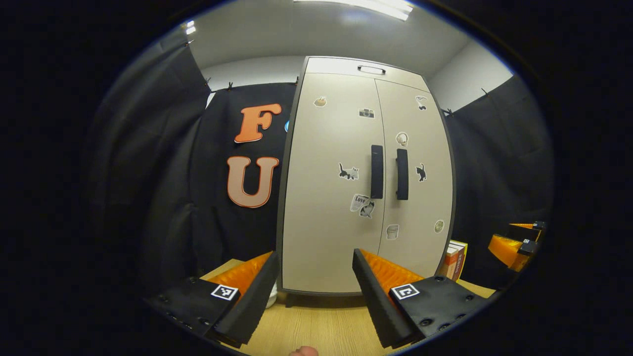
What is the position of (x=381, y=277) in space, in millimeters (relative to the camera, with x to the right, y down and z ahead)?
(47, 79, 87)

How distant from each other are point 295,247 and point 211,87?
143.5 cm

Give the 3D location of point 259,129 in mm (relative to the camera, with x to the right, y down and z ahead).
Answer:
(-343, -351, 867)

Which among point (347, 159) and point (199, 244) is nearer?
point (347, 159)

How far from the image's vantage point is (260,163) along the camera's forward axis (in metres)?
0.83

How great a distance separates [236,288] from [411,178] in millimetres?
440

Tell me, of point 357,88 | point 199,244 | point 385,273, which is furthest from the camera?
point 199,244

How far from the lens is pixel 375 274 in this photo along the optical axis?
0.303 ft

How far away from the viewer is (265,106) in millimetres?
897

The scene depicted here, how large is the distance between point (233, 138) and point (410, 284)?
3.404 ft

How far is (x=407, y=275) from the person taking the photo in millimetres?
81

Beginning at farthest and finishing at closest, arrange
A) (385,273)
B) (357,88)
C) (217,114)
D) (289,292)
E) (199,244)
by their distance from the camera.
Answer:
(217,114)
(199,244)
(357,88)
(289,292)
(385,273)

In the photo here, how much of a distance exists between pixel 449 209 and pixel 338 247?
36.4cm

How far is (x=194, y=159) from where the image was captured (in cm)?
71.6

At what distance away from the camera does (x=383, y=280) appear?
8.1 centimetres

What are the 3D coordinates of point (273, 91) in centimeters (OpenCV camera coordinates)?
(-30.5, -72.0, 92.8)

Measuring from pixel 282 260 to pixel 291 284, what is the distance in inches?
3.76

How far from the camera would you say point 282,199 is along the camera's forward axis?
381mm

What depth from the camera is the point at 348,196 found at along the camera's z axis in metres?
0.38

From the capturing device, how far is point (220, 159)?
33.02 inches

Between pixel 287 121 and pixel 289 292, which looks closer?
pixel 289 292

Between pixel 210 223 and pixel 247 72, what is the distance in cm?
134.2
